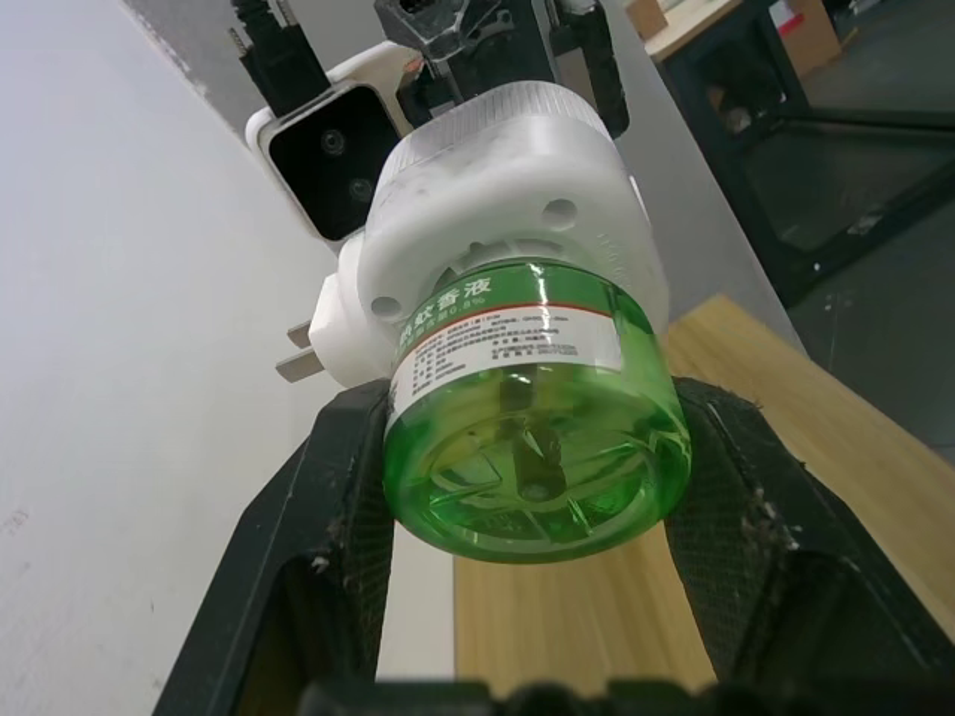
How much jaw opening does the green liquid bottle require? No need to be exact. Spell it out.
Four centimetres
